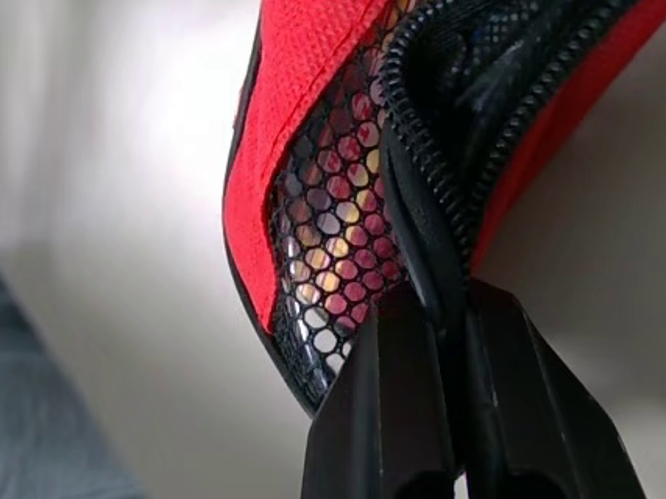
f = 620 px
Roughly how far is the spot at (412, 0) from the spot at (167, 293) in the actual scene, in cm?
~16.5 centimeters

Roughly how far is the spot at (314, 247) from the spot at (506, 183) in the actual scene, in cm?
~3.4 centimeters

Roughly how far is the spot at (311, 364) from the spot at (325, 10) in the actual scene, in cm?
~5.8 centimeters

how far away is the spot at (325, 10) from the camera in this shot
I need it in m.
~0.096 meters

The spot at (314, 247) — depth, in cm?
~10.5 centimeters

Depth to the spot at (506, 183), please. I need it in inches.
~3.4 inches

